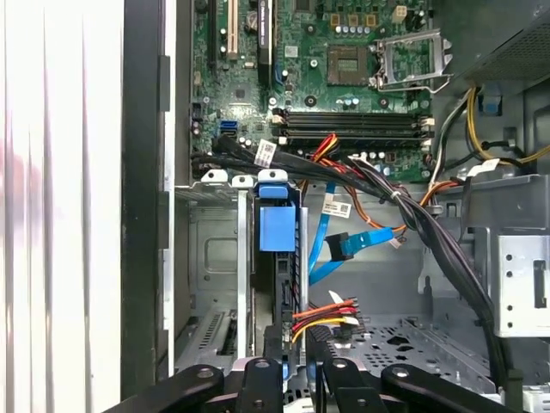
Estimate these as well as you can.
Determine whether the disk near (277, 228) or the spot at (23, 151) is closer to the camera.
disk near (277, 228)
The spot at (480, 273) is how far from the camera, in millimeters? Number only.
328
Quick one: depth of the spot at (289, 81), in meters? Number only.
0.35
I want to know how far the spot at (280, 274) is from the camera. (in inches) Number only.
8
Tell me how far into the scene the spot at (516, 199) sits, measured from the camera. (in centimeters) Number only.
23
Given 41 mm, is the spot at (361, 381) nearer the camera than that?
No
